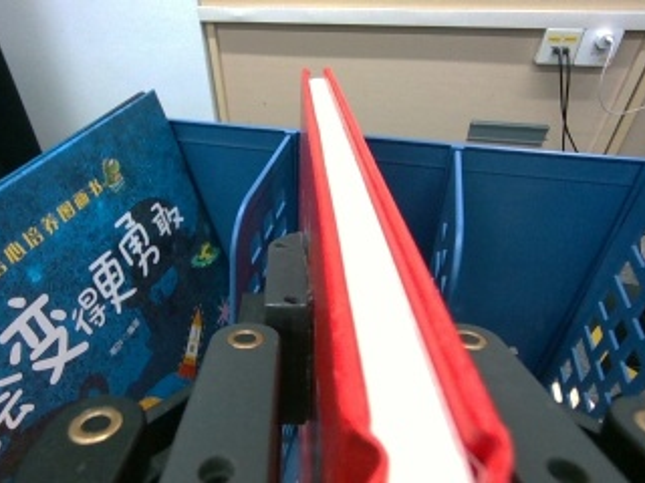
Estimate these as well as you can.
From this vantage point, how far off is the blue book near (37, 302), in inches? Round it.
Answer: 6 in
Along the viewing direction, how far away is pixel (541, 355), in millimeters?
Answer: 288 mm
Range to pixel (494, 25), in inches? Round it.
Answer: 45 in
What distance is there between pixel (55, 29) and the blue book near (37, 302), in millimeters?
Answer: 1549 mm
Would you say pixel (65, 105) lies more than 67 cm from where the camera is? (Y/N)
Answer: Y
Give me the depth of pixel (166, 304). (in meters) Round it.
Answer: 0.24 m
